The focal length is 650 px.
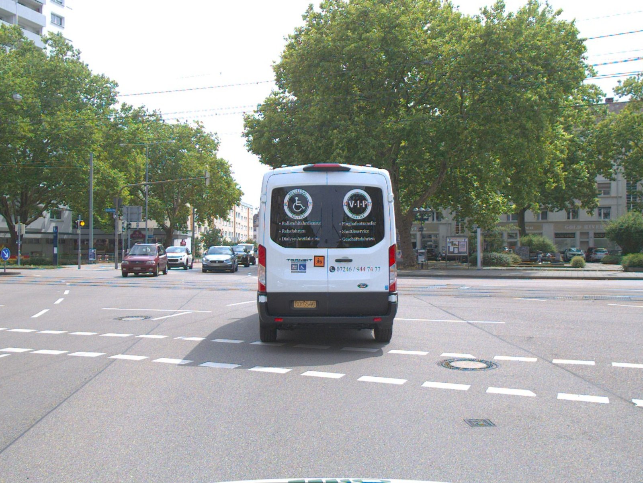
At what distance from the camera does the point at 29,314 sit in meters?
14.4

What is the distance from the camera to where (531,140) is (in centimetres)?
3739

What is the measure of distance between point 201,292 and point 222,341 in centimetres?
994

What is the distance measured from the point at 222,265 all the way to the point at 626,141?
51304mm

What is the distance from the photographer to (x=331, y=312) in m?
8.64

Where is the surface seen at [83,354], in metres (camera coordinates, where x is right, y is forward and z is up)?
(-3.28, 8.87, -1.48)

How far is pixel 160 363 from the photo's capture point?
8.19m

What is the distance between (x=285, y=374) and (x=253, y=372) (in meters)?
0.44

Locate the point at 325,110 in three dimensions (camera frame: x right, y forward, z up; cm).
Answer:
(25, 3888, 747)

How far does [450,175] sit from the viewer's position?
52658 millimetres

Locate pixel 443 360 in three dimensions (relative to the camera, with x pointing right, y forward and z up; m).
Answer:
(1.56, 8.39, -1.45)

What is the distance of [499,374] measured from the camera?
7.44 m

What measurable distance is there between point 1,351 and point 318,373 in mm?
5158

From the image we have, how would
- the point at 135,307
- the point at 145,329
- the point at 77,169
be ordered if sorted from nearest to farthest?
1. the point at 145,329
2. the point at 135,307
3. the point at 77,169

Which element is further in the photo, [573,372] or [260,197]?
[260,197]

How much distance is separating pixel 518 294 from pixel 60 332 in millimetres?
11946

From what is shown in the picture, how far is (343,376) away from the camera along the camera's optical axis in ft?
24.3

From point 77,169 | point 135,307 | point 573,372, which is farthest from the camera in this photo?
point 77,169

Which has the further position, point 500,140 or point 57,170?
point 57,170

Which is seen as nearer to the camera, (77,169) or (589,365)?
(589,365)

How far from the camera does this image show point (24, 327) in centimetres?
1210

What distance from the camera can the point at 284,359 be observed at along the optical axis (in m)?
8.46

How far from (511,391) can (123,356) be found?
4987 millimetres
